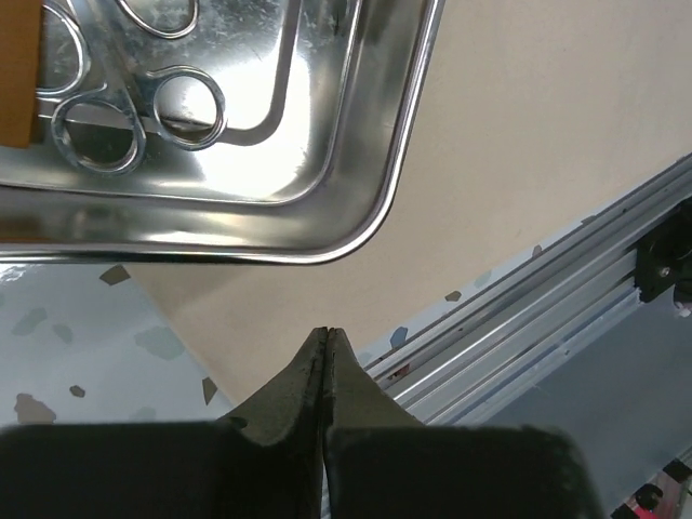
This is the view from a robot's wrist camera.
Pick the farther one: the spot at 446,233 or the spot at 354,29. Use a full sentence.
Of the spot at 446,233 and the spot at 354,29, the more distant from the viewpoint is the spot at 446,233.
Estimate how far from the lens the spot at 412,479 is. Use a full sentence.
The spot at 412,479 sits 3.1 centimetres from the camera.
How far apart, point to point, are the spot at 601,81 and the spot at 131,349? Use a full sentence.
The straight-line distance between the spot at 601,81 and the spot at 131,349 is 28.4 centimetres.
Which object has the greater depth, the spot at 131,349 or the spot at 601,81? Use a full sentence.
As for the spot at 131,349 and the spot at 601,81, the farther away is the spot at 601,81.
Quick one: depth of the spot at 455,49? Use a full sentence.
From the lens, the spot at 455,49 is about 19.0 centimetres away.
depth from camera for the spot at 337,393
Use a full sentence.
Along the camera's viewing axis, the spot at 337,393 is 8.8 centimetres out.
Can you estimate how far the spot at 337,393 is from the spot at 412,479? Use a full sentence.
A straight line from the spot at 412,479 to the spot at 337,393 would be 5.9 centimetres long.
